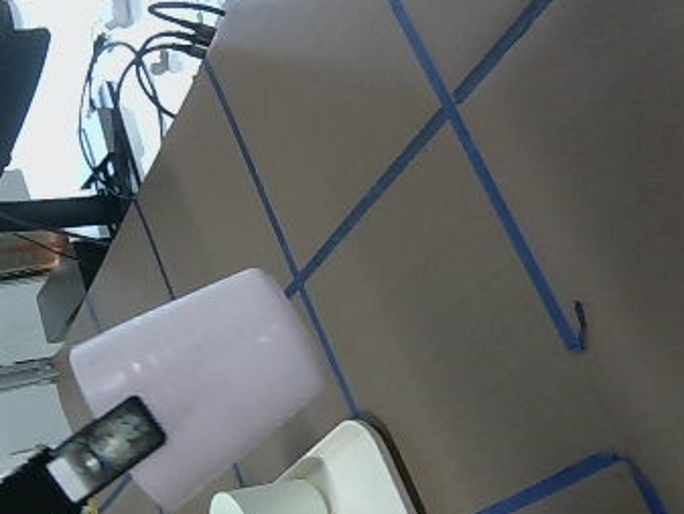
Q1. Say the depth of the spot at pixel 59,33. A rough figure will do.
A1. 139 cm.

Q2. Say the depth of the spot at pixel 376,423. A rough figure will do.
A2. 74 cm.

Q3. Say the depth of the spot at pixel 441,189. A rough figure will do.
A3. 64 cm.

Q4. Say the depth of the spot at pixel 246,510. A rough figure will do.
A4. 77 cm.

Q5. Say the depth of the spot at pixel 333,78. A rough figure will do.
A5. 73 cm.

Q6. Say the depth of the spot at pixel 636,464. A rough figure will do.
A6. 54 cm.

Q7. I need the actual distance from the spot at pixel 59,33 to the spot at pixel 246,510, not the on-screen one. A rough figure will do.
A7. 89 cm.

